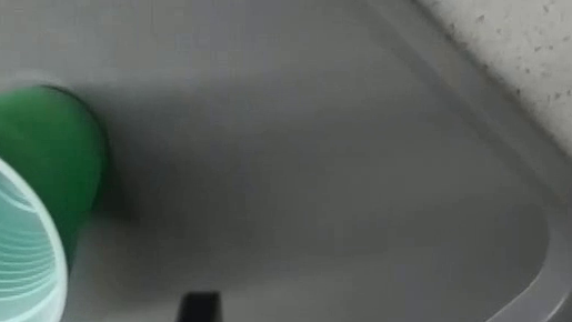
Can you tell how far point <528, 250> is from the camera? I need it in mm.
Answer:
about 363 mm
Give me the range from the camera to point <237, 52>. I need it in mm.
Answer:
about 344 mm
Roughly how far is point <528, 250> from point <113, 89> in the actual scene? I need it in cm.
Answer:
about 19.5 cm
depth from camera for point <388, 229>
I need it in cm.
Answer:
about 36.3 cm
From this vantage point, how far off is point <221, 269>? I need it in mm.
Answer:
about 371 mm
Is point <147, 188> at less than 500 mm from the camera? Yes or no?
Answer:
yes
